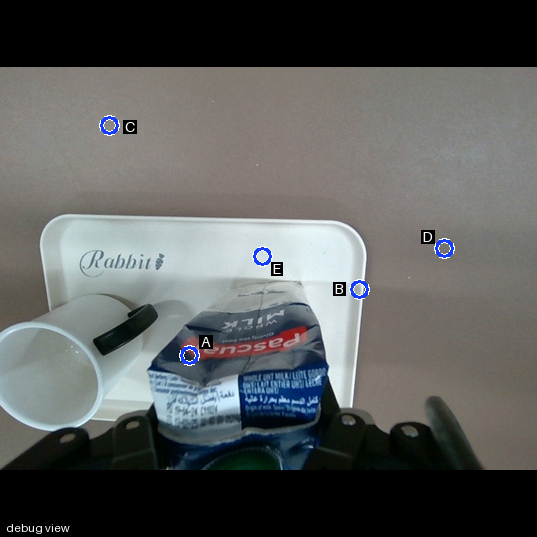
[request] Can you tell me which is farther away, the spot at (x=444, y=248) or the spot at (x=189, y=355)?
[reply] the spot at (x=444, y=248)
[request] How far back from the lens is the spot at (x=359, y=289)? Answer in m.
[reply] approximately 0.305 m
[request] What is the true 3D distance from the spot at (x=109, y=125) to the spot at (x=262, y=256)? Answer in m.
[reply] approximately 0.182 m
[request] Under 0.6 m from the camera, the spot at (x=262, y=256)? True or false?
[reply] true
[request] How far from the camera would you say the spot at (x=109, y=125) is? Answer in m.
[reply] approximately 0.289 m
